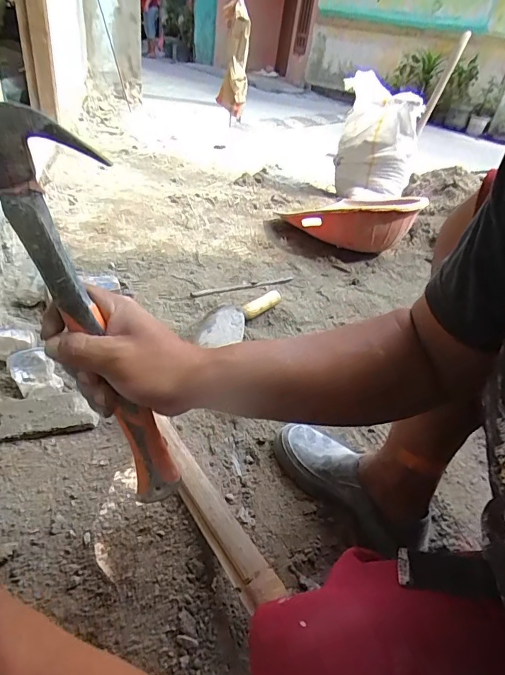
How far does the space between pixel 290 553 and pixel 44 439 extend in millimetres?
388

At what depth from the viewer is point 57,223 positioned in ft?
3.79

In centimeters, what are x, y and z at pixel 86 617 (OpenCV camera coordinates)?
(-17.2, 28.8, 42.3)

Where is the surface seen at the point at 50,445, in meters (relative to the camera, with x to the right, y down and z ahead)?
(-0.290, 0.155, 0.595)

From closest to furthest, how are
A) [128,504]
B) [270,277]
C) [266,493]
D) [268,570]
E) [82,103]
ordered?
[268,570] < [128,504] < [266,493] < [270,277] < [82,103]

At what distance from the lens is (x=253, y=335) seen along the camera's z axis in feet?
3.06

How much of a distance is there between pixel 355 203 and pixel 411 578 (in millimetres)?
1392

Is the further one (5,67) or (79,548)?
(5,67)

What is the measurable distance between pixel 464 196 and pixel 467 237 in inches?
64.30

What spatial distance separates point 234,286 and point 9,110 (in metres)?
0.82

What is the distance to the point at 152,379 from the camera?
304 mm

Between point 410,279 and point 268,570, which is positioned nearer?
point 268,570

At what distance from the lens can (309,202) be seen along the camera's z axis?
1613 millimetres

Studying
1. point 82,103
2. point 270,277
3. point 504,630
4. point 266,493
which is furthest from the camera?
point 82,103

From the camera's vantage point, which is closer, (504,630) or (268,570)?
(504,630)

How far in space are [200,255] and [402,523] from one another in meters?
0.82

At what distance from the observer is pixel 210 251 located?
1196 millimetres

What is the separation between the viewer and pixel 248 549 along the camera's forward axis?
17.97 inches

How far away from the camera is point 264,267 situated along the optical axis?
1191mm

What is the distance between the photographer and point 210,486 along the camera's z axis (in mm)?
517

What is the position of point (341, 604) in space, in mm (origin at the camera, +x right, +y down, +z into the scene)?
(55, 166, 262)

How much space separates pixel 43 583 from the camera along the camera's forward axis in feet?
1.45

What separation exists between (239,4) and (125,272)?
1.76 meters
